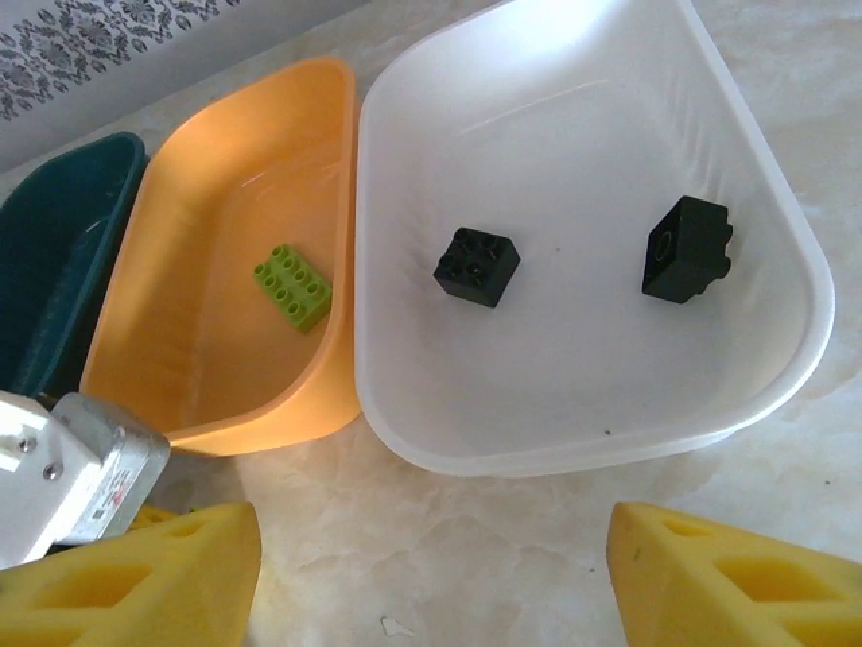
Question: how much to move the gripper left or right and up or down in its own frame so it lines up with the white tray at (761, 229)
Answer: right by 118 mm, up by 23 mm

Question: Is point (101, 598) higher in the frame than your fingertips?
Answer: no

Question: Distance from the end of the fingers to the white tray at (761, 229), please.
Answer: about 166 mm

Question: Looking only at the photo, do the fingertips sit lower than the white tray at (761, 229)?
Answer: yes

